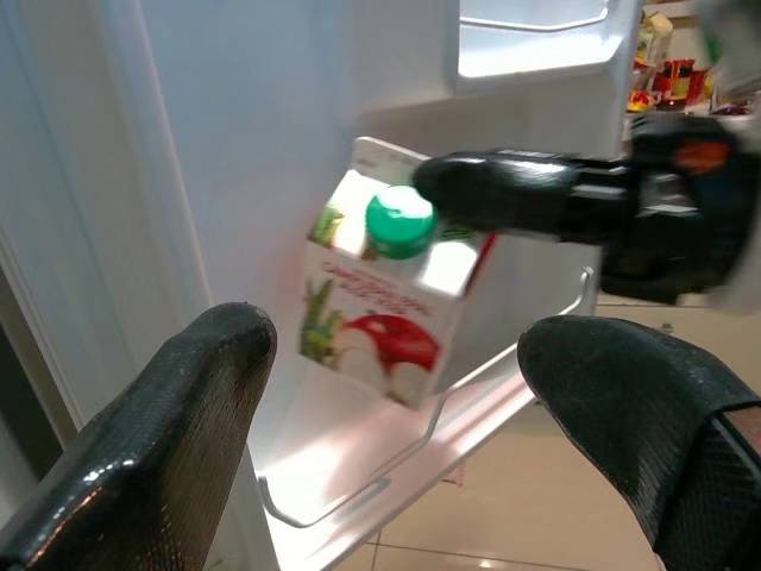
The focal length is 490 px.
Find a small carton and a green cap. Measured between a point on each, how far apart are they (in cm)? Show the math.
Small carton: pixel (382, 315), depth ≈ 21.1 cm
Green cap: pixel (400, 217), depth ≈ 19.4 cm
Difference across the image ≈ 4.1 cm
Depth difference = 21.1 - 19.4 = 1.7 cm
Distance = sqrt(difference across the image^2 + depth difference^2) = sqrt(4.1^2 + 1.7^2) = 4.4 cm
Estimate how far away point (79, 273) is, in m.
0.178
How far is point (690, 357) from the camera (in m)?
0.068
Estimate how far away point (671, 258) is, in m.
0.155
